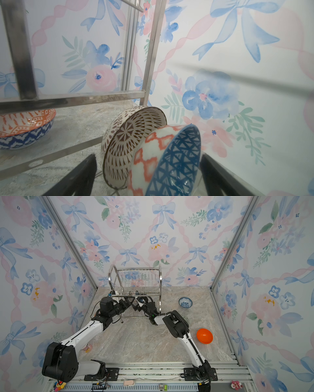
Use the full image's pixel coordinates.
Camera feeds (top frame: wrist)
Straight-line range from the fingertips to the orange-patterned bowl at (25,122): 330 millimeters.
